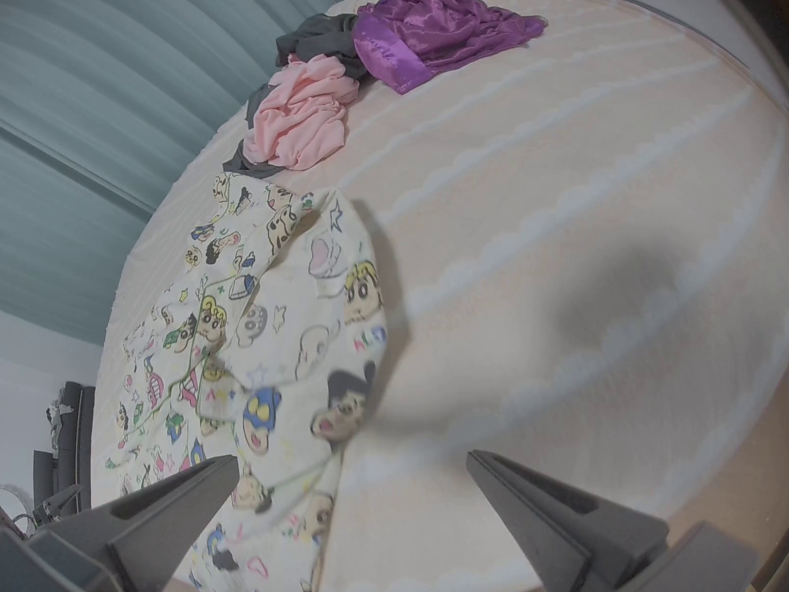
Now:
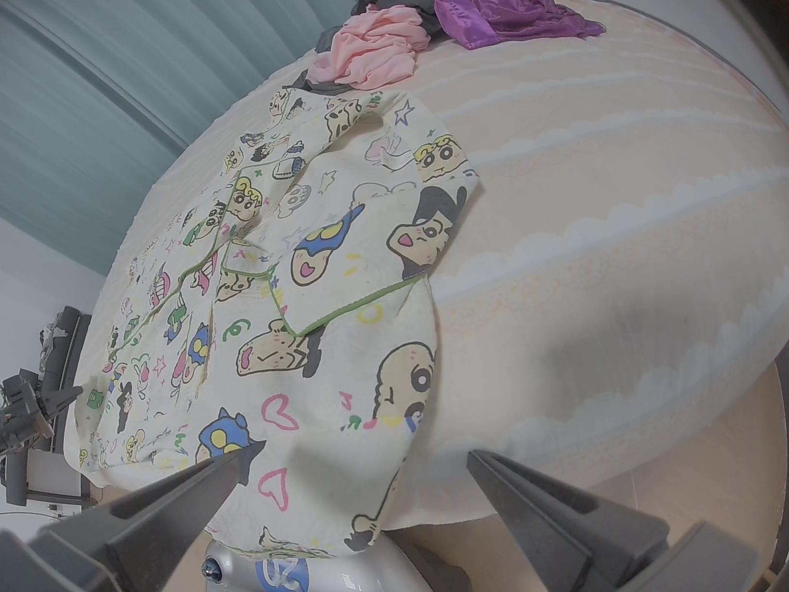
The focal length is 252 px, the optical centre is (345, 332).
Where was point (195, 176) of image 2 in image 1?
[162, 260]
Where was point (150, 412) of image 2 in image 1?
hidden
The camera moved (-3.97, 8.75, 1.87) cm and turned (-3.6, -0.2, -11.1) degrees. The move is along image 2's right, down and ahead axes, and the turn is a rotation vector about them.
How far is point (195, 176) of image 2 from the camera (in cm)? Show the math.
In image 1: (162, 260)
Lens distortion: too large to triangulate
Depth by eye ≈ 51.1 cm
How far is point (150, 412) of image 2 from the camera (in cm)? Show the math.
In image 1: hidden, so can't triangulate
Depth by eye ≈ 20.1 cm
